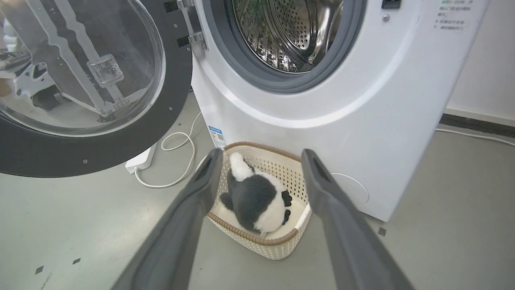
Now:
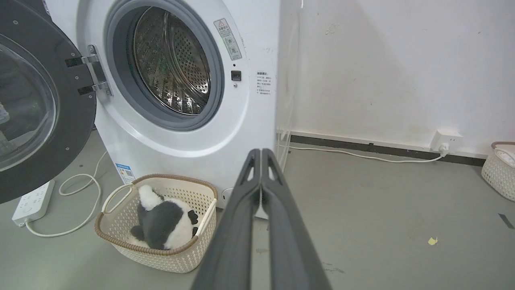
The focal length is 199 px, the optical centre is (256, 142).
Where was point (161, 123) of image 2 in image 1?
[259, 83]
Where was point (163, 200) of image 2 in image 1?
[254, 173]
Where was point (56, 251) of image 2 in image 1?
[157, 202]
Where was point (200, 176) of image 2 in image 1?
[299, 152]
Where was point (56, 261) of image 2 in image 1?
[155, 212]
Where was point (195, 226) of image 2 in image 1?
[288, 209]
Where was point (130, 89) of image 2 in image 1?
[227, 40]
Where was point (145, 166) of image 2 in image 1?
[237, 133]
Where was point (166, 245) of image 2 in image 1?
[256, 226]
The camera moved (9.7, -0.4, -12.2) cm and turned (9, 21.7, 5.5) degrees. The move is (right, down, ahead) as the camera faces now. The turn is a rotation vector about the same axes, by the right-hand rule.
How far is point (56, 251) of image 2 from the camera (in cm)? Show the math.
In image 1: (157, 202)
Lens distortion: too large to triangulate
Depth ≈ 58.4 cm
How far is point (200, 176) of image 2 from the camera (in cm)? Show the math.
In image 1: (299, 152)
Lens distortion: small
Corrected for the turn = (299, 152) rotated by (-9, -21.7, -5.5) degrees = (225, 183)
Disparity in x = 225 - 200 = 25 px
Pixels from centre = 225 - 256 = -31 px
Depth = (focal length * move right - pixels from centre * move ahead) / disparity = (199 * 9.7 - (-31) * (-12.2)) / 25 = (1930.3 - 378.2) / 25 = 1552.1 / 25 = 62.1 cm
